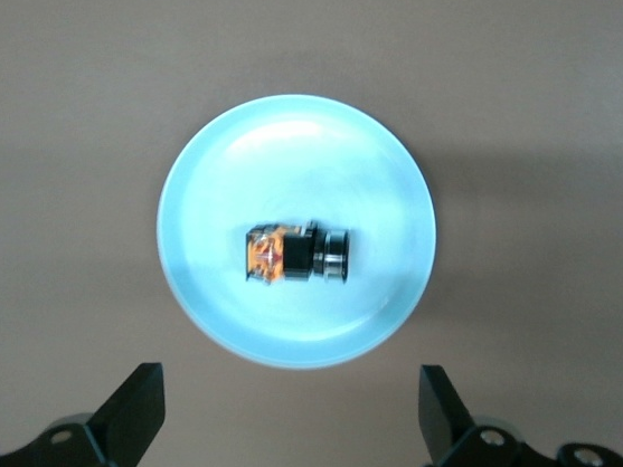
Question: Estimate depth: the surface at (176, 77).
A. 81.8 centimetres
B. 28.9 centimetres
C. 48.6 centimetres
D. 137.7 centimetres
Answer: B. 28.9 centimetres

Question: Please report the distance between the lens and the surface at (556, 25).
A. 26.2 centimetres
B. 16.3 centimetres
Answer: A. 26.2 centimetres

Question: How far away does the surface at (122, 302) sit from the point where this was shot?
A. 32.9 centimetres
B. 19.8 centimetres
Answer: A. 32.9 centimetres

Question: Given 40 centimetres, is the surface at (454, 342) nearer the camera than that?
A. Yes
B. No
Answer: A. Yes

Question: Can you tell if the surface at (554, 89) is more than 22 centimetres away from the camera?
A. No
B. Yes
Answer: B. Yes

